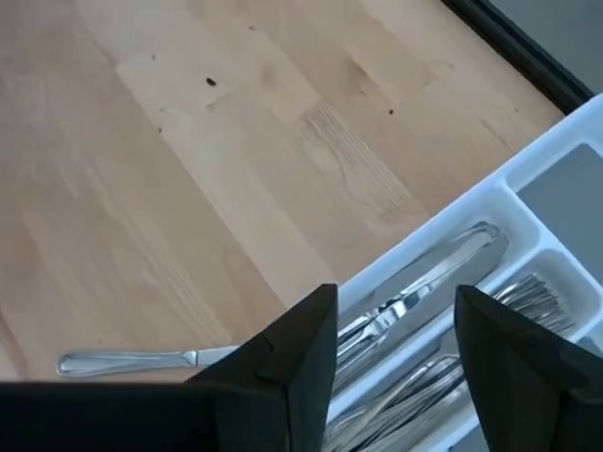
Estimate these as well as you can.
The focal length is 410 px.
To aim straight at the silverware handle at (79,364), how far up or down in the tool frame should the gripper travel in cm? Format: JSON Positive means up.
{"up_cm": -15.5}
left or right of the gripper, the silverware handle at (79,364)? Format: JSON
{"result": "left"}
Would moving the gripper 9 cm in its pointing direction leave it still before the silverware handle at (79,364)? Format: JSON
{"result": true}
